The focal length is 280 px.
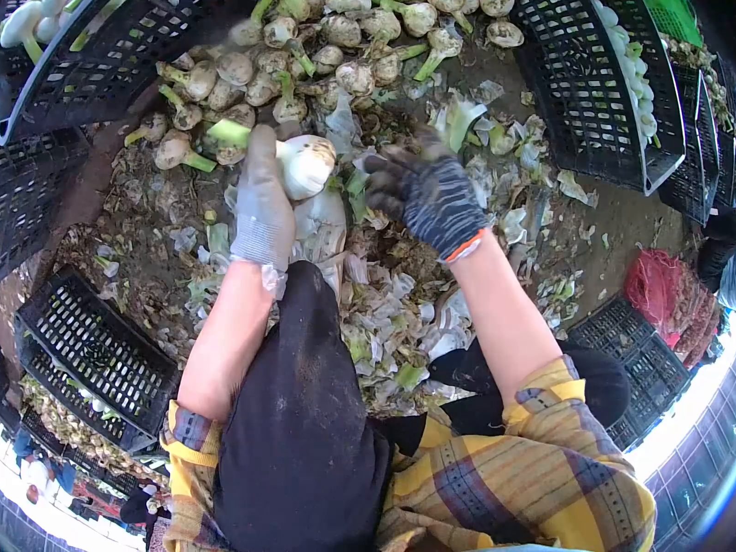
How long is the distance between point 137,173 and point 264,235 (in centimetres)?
41.5

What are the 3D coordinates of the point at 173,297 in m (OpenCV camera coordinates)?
(-0.421, 0.048, 0.510)

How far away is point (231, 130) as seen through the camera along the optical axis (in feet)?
0.651

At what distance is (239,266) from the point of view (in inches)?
8.93

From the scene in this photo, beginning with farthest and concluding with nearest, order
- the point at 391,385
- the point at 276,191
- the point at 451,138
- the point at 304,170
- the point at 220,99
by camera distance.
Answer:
1. the point at 391,385
2. the point at 451,138
3. the point at 220,99
4. the point at 304,170
5. the point at 276,191

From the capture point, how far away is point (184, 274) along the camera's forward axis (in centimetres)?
48.8

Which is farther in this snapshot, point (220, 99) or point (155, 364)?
point (155, 364)

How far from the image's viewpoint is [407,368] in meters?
0.494

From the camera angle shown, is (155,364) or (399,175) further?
(155,364)

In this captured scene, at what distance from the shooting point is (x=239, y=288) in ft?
0.731

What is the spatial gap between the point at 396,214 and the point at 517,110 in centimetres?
37.7

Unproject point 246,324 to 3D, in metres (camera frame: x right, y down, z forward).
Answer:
(-0.105, 0.043, 0.228)

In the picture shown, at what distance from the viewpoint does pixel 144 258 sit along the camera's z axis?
0.461 meters

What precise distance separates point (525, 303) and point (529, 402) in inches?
4.16

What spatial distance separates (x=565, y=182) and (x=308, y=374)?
60.1 centimetres

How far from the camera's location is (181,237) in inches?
17.54

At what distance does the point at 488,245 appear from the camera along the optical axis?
0.865 ft

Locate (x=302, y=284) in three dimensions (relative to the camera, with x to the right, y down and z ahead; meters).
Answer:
(-0.067, 0.009, 0.288)

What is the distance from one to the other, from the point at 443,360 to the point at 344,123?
448mm

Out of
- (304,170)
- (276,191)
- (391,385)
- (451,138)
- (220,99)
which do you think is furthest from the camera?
(391,385)

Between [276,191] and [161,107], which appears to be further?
[161,107]

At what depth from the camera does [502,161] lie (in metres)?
0.462

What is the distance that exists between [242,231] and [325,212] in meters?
0.203
